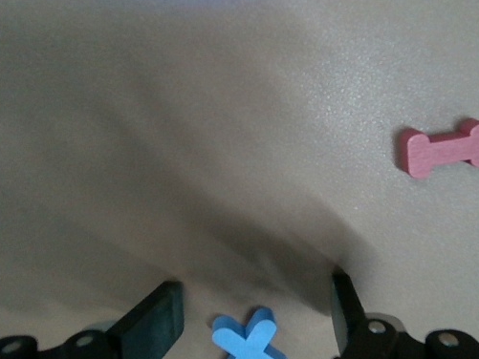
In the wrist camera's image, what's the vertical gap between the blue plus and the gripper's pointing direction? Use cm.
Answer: 1.1 down
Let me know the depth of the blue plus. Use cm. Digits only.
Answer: 14.2
